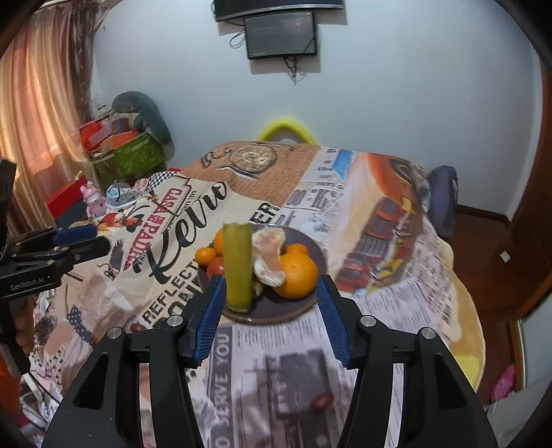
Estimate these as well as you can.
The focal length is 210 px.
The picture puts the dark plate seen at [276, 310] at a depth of 0.261 m.
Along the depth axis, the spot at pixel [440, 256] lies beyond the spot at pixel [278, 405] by 0.134 m.
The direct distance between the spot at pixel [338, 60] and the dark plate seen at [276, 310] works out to 1.264 m.
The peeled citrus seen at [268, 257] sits 0.272 m from the camera.
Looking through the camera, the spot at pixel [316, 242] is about 0.361 m away.
